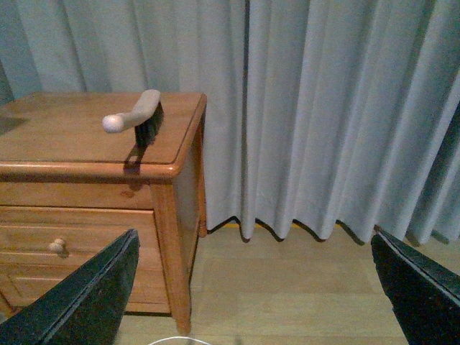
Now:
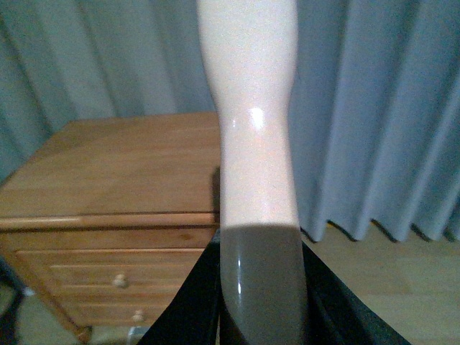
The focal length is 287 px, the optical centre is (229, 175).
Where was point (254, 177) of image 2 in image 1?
moved
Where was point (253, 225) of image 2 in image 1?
moved
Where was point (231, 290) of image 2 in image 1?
moved
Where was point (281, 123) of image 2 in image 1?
moved
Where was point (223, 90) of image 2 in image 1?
moved
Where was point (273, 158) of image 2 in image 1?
moved
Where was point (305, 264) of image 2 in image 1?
on the gripper
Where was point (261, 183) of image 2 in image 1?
moved
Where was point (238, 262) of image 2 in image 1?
moved
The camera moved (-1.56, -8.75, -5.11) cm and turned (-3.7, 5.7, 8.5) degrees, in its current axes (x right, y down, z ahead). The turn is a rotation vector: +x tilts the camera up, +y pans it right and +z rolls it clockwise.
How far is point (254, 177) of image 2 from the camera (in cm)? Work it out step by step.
Same point in image 1: it moved, so can't triangulate
Estimated depth ~ 8.2 cm
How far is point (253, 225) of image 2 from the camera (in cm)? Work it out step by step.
Same point in image 1: it moved, so can't triangulate
Estimated depth ~ 7.6 cm
